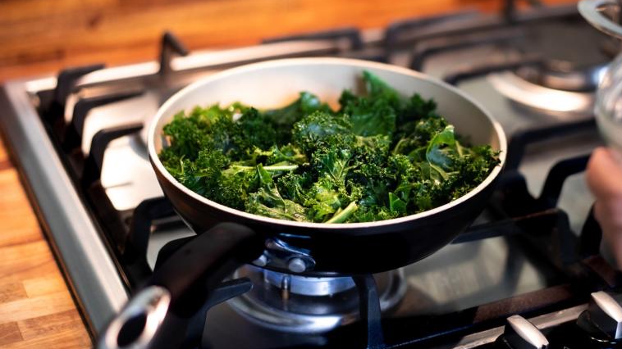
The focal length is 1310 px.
how big is the food in pot at (327, 158) lengthwise
A. 9.1 in B. 4.5 in
Answer:
A. 9.1 in
Range to the knob dial at (605, 318)?
A. 12.8 in B. 33.4 in C. 7.9 in D. 20.7 in
Answer:
B. 33.4 in
Tell me the actual length of the pan rim at (314, 224).
A. 4.8 in B. 9.3 in C. 2.5 in
Answer:
B. 9.3 in
